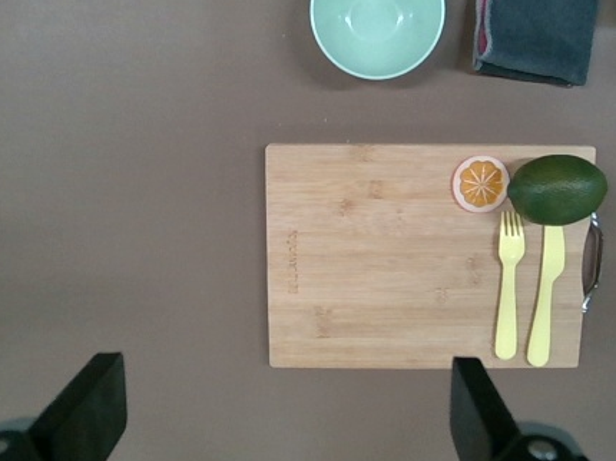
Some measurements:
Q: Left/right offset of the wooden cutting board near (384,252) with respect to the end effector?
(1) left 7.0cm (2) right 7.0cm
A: 2
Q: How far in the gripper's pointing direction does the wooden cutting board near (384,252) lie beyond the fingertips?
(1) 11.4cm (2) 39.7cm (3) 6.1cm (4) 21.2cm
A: 2
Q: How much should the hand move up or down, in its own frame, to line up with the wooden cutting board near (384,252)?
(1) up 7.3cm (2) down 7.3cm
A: 2
